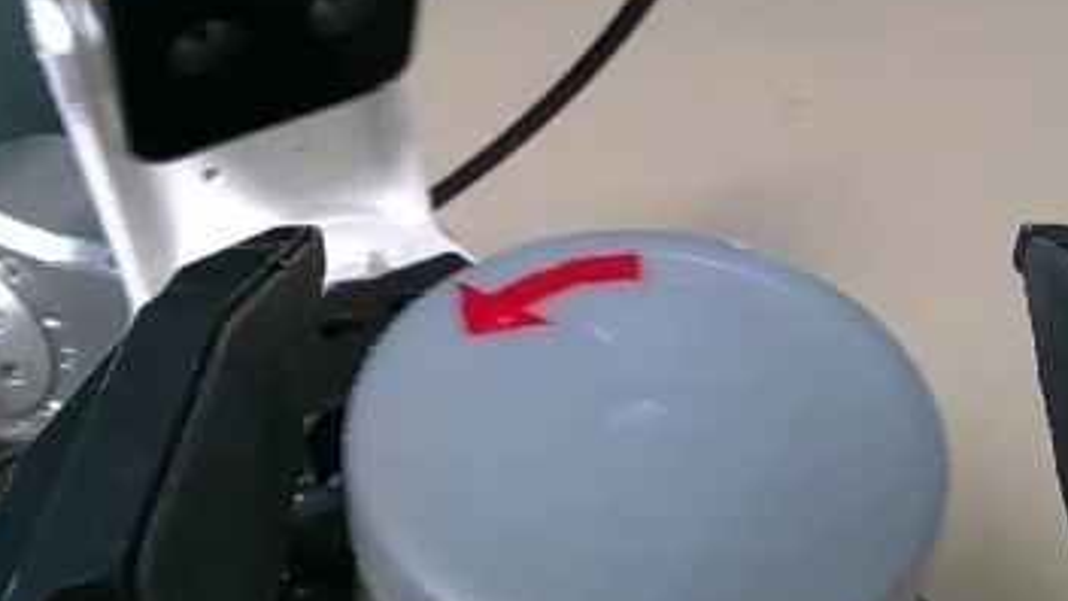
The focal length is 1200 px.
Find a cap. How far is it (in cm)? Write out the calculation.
Location: (638, 456)
Edge pixels: (350, 500), (945, 500)
Apparent size = 945 - 350 = 595 px
True size ~ 4.8 cm
Depth = focal length * true size / apparent size = 1200 * 4.8 / 595 = 9.7 cm
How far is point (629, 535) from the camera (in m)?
0.093
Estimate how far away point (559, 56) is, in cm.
56.3
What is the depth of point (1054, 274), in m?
0.117
